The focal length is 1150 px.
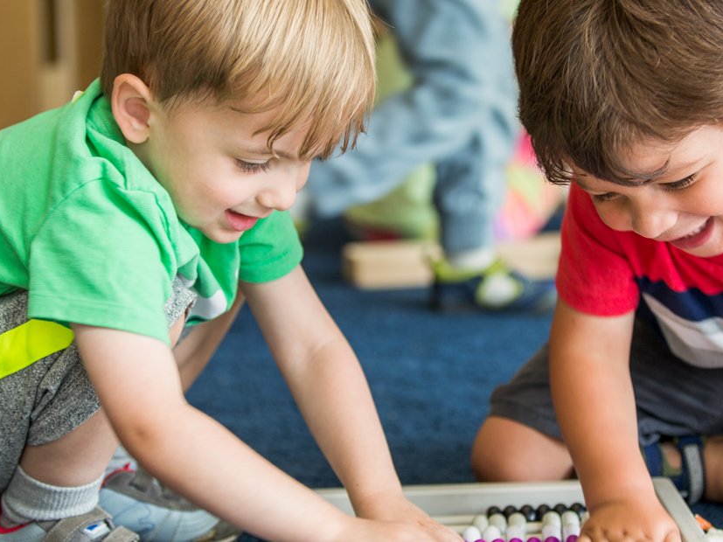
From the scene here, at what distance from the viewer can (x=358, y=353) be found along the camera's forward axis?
1451 millimetres

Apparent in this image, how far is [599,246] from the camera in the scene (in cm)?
86

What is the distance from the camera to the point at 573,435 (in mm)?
869

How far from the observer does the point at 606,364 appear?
2.87 ft

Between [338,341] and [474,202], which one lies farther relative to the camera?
[474,202]

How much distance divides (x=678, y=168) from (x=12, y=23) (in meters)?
2.36

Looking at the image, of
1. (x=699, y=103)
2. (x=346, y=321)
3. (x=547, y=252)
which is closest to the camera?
(x=699, y=103)

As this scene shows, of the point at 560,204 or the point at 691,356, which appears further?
the point at 560,204

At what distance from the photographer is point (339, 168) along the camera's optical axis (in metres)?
1.69

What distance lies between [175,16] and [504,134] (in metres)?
1.11

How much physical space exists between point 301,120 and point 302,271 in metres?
0.20

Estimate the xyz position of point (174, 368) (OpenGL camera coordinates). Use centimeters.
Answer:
(-11, -6, -67)

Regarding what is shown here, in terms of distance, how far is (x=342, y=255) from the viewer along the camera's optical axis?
2176 mm

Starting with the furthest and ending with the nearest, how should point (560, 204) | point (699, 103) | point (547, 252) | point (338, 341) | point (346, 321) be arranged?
point (560, 204), point (547, 252), point (346, 321), point (338, 341), point (699, 103)

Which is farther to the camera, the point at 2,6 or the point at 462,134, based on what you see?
the point at 2,6

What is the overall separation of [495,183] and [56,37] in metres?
1.44

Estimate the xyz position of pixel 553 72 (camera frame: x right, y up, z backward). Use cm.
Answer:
(12, 12, -70)

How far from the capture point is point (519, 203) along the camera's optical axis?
2.11 metres

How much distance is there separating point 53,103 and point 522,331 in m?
1.52

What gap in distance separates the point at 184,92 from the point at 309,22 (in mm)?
88

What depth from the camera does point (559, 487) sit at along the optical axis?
35.7 inches

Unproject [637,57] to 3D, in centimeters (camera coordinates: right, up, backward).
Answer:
(16, 13, -68)

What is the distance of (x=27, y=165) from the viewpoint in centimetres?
74
